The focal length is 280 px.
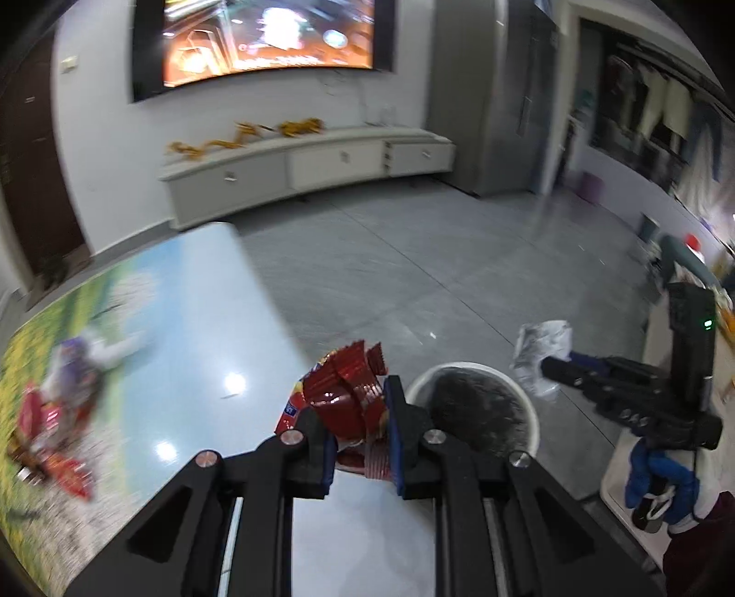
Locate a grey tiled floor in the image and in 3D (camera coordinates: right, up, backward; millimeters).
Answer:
[413, 275], at (196, 133, -1095)

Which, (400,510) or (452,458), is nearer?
(452,458)

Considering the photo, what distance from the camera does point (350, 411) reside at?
0.095 m

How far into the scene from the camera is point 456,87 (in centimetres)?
142.0

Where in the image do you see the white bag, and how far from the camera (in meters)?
(540,353), 0.197 meters

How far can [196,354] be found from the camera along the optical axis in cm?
24.1

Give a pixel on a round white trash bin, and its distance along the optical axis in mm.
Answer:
[533,413], 401 mm

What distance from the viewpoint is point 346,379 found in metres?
0.101

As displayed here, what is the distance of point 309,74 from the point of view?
1173mm

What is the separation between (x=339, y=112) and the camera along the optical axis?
1.445m

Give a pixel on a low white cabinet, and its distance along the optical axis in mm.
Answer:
(321, 160), 1335 mm

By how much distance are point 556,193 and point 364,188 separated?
2.227 meters

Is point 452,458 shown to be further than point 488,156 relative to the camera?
No

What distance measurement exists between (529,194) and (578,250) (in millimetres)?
935

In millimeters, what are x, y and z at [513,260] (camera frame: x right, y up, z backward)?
(740, 239, -1241)

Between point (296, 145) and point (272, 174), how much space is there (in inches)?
7.47

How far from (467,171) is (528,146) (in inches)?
28.34

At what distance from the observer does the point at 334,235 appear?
1.287 meters

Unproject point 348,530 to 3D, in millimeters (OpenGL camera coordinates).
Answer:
(-10, -148, -146)

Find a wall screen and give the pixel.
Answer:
[267,36]

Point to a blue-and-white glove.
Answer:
(681, 487)

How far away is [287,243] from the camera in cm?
122.5

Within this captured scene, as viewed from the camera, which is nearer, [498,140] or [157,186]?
[157,186]
